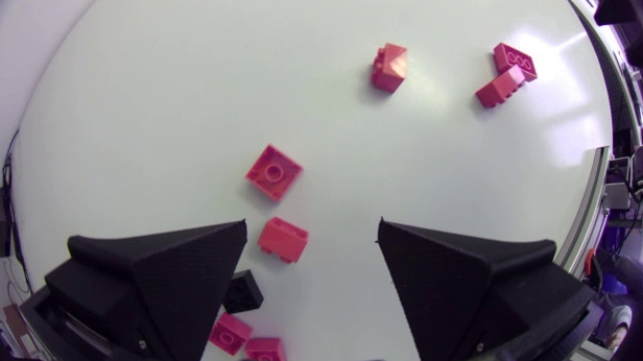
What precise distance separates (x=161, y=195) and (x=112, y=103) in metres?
0.14

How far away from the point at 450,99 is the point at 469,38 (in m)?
0.10

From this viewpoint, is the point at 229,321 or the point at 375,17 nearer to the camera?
the point at 229,321

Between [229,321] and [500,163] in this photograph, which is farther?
[500,163]

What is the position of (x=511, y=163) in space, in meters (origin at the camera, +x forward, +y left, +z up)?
(0.197, -0.209, 0.014)

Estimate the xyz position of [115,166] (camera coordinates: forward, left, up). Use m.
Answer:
(0.188, 0.227, 0.011)

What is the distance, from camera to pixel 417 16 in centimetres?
20.0

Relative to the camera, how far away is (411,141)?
195 millimetres

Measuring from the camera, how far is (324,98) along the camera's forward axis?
19.5cm

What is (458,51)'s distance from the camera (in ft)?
0.66

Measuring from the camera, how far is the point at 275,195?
0.18 meters

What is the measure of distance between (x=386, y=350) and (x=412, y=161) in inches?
7.42

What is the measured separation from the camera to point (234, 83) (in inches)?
7.62

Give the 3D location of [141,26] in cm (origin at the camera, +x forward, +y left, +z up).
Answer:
(19.4, 23.8, 20.0)

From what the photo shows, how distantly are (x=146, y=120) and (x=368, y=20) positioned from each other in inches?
9.97

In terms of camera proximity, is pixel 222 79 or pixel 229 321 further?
pixel 222 79

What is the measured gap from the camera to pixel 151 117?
191mm

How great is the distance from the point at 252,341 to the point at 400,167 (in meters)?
0.21

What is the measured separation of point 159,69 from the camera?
0.19m

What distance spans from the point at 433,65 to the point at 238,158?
0.680 feet

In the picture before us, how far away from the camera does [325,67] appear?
19.6 cm
